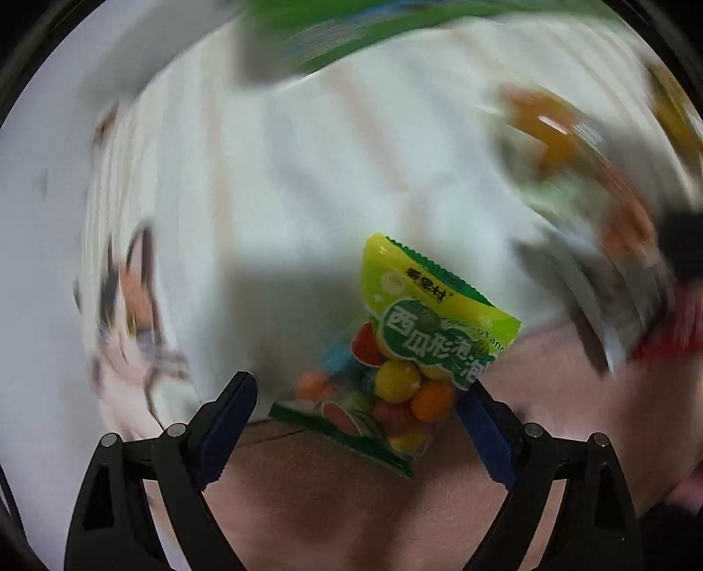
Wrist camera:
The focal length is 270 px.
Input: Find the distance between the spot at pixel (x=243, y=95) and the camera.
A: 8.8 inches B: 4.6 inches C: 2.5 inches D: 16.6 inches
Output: B
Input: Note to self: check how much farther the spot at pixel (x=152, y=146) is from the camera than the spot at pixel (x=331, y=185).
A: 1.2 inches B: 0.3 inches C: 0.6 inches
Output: A
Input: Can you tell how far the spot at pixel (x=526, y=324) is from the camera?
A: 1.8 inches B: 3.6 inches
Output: B
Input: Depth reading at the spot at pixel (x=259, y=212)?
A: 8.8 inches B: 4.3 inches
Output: B
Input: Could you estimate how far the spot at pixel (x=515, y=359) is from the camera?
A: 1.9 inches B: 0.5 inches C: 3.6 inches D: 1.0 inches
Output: C
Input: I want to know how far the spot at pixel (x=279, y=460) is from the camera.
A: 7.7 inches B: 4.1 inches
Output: B
